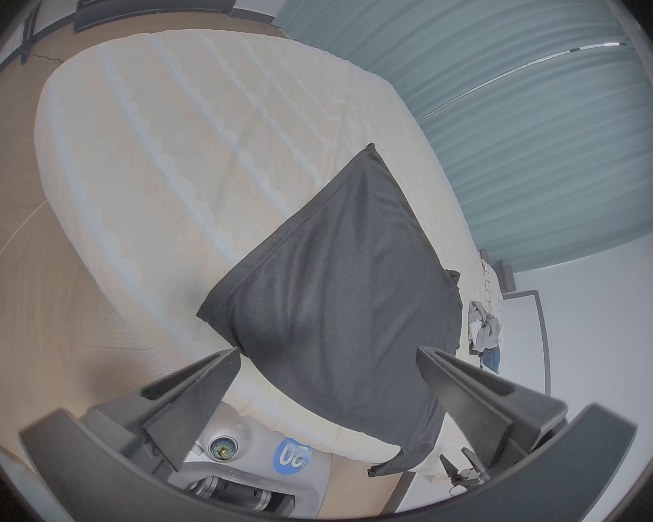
Which object, the surface at (398, 288) or the surface at (241, 155), has more distance to the camera?
Answer:
surface at (398, 288)
For my depth test, please say which of the surface at (172, 317) and the surface at (459, 248) is the farther object.
Answer:
surface at (459, 248)
Tell me how far into the scene the surface at (176, 255) sits, measured from the camera. (in cm)
Answer:
12.5
how far the surface at (176, 255) from the surface at (241, 155)
(in cm)
Answer:
12.3
